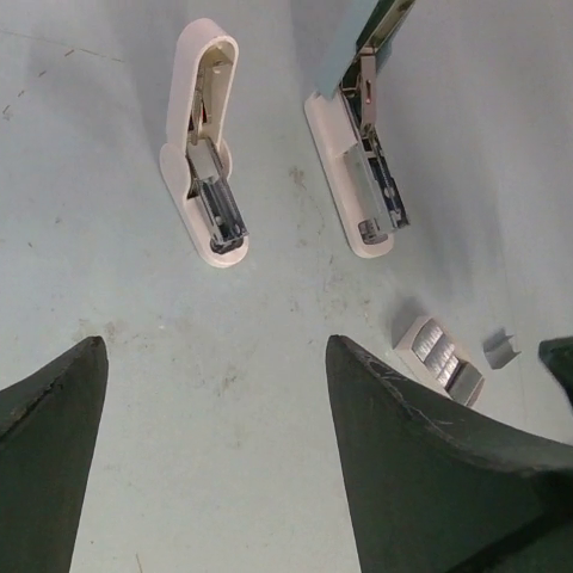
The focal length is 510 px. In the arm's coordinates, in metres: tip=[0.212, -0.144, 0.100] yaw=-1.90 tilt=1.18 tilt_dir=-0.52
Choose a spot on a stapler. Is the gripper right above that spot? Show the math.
Stapler: pixel (342, 102)
Going straight down, the gripper lands at: (130, 374)
Offset right in the image ≈ 0.105 m
Offset up in the image ≈ 0.152 m
Image right, in the arm's axes = (cos(yaw), sin(yaw)) = (cos(-1.90), sin(-1.90)) = (-0.323, -0.946)
Image up, in the arm's axes = (-sin(yaw), cos(yaw)) = (0.946, -0.323)
Move = offset right * image right + offset up * image up = 0.105 * (-0.323, -0.946) + 0.152 * (0.946, -0.323) = (0.110, -0.148) m
Target = tip + move = (0.212, -0.144) + (0.110, -0.148) = (0.322, -0.292) m
Length of the move = sqrt(0.110^2 + (-0.148)^2) = 0.184 m
Lined up (within 0.02 m)? 0.184 >= 0.02, so no
